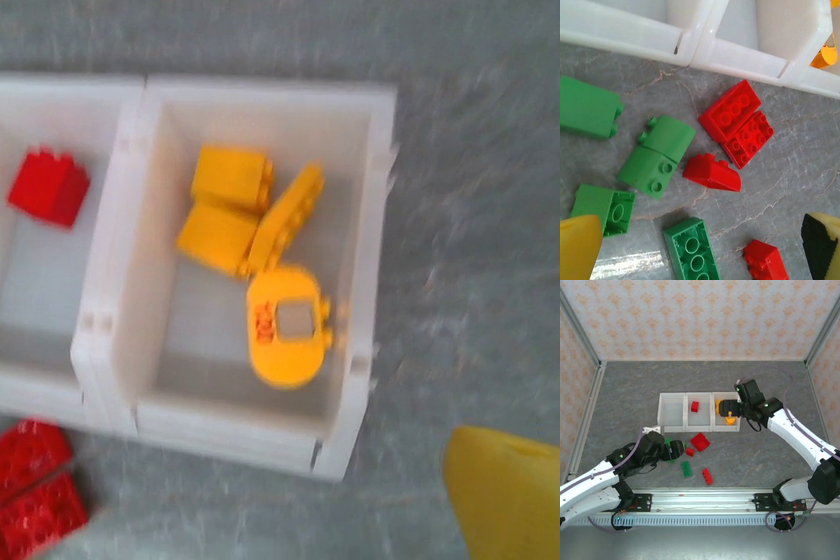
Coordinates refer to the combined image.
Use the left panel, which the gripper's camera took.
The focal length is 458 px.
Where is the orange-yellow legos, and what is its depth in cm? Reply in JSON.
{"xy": [243, 222], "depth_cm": 25.2}
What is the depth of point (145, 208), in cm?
22.0
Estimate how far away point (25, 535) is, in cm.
25.5
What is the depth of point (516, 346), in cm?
24.6
